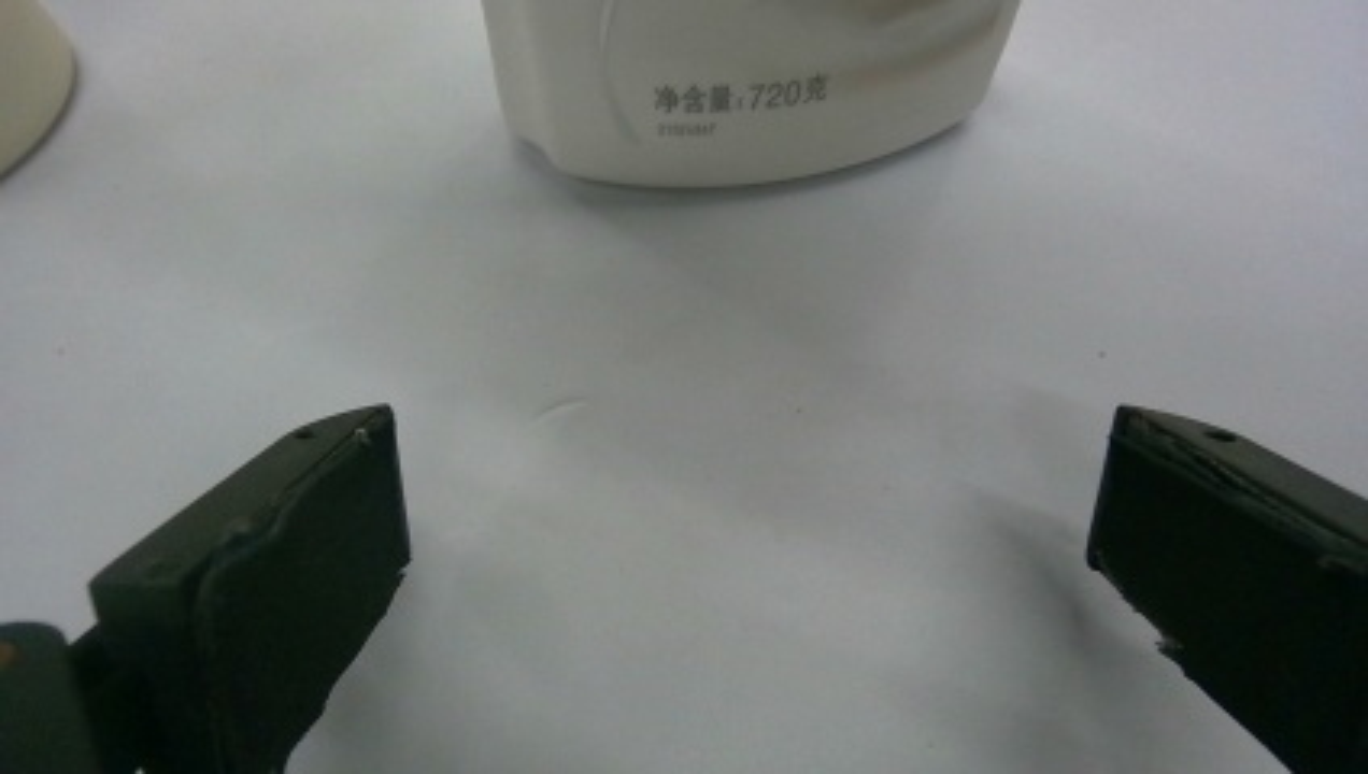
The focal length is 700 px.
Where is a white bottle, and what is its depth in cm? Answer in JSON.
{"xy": [666, 91], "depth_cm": 11.8}
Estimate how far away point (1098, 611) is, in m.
0.101
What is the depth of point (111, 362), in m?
0.125
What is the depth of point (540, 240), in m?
0.136
